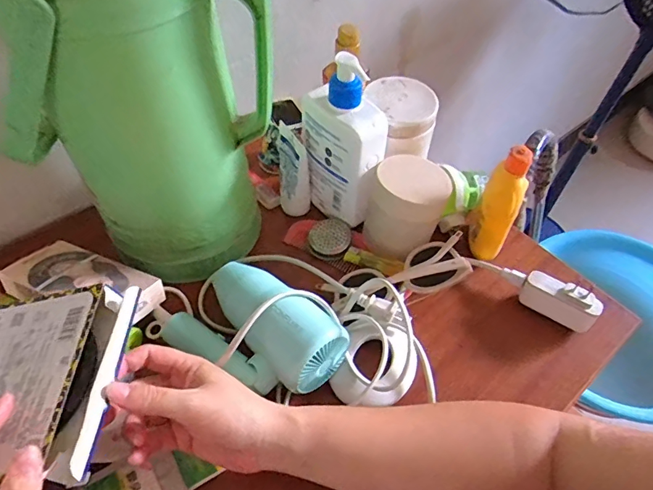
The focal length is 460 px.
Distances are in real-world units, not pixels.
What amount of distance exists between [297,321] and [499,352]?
0.696ft

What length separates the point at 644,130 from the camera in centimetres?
164.8

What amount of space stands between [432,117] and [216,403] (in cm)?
34.8

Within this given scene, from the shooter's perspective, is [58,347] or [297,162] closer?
[58,347]

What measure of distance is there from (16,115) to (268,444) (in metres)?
0.279

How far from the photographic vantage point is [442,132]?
1257 millimetres

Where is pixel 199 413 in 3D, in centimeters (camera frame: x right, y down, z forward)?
(-8.7, 11.7, 32.0)

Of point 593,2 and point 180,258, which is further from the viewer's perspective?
point 593,2

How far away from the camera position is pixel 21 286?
1.439 ft

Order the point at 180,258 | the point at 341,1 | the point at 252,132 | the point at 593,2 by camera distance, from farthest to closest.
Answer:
the point at 593,2
the point at 341,1
the point at 180,258
the point at 252,132

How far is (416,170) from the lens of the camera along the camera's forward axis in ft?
1.544

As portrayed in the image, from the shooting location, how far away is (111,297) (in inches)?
14.35

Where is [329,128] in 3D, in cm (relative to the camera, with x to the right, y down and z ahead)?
(0.4, -11.1, 44.5)

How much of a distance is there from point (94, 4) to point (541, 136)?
0.550 m

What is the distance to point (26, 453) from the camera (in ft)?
0.915

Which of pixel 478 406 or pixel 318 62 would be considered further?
pixel 318 62

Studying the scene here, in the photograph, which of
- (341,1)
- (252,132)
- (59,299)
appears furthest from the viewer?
(341,1)

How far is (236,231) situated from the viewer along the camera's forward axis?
482 millimetres

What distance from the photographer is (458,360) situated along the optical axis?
0.444m

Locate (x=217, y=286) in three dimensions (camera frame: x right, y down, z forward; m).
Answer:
(-0.101, 0.039, 0.437)

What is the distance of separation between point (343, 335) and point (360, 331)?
0.044 metres

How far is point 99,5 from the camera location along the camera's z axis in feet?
0.914

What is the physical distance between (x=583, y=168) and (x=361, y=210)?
1527mm
